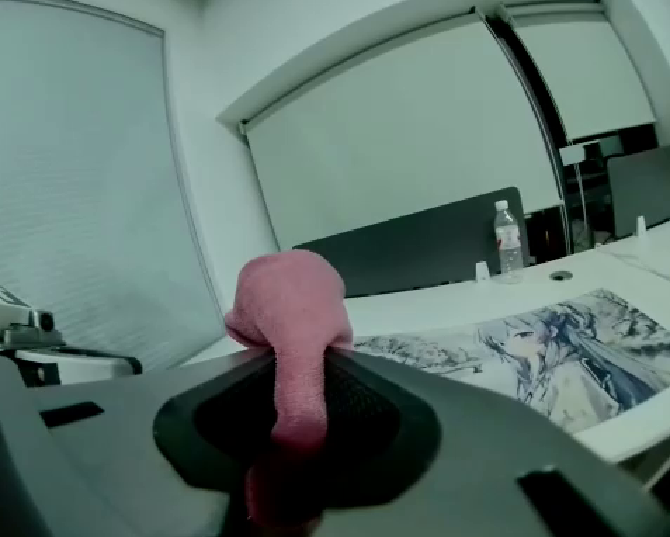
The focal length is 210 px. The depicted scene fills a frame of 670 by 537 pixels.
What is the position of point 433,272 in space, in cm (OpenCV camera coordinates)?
(32.4, 1.7, 68.6)

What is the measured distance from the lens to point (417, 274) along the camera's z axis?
707mm

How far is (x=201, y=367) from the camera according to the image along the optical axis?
7.5 cm

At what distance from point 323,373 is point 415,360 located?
378 millimetres

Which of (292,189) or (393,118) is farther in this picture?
(292,189)

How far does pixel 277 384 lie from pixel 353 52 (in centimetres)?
117.3

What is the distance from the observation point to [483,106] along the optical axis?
0.598 meters

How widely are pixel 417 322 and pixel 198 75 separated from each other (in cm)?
153.0

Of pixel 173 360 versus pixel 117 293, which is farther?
pixel 173 360

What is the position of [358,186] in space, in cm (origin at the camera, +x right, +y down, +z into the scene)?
(10.8, -34.7, 86.3)

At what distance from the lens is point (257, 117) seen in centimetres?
91.6

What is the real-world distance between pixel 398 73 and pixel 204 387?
1.067 metres

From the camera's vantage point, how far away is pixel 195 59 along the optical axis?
696 millimetres

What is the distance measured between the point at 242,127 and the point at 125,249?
910 mm

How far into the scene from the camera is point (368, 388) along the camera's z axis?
0.236 ft

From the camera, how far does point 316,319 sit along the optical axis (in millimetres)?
110

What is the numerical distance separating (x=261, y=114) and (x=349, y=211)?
71.9 centimetres

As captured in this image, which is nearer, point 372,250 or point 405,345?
point 405,345

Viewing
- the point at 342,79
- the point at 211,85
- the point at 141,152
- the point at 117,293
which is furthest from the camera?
the point at 211,85

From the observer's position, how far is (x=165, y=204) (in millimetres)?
622

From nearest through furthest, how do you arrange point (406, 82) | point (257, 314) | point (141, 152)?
point (257, 314) < point (141, 152) < point (406, 82)

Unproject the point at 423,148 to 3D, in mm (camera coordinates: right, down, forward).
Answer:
(360, -454, 730)

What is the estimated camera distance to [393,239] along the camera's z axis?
0.696 meters
